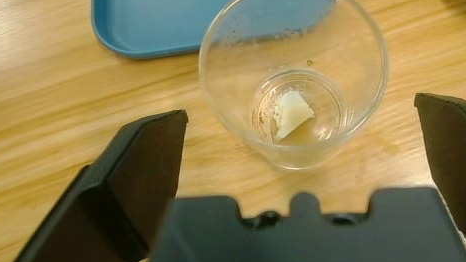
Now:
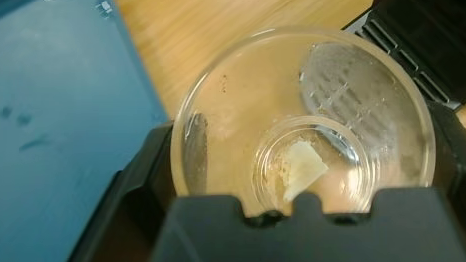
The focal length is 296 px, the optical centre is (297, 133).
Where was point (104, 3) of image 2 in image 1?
out of view
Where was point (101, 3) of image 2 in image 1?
out of view
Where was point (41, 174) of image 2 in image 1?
out of view
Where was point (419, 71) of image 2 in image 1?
out of view
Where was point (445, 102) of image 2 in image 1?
out of view
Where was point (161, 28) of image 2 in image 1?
out of view
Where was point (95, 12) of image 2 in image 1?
out of view
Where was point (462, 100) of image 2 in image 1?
out of view
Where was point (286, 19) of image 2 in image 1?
out of view
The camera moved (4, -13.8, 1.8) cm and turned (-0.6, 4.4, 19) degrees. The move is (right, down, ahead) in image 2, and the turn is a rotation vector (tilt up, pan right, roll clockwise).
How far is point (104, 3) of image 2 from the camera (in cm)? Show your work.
Same point in image 1: out of view, so can't triangulate
Depth by eye ≈ 22.3 cm
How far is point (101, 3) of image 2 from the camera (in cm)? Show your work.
Same point in image 1: out of view, so can't triangulate
Depth by eye ≈ 22.3 cm
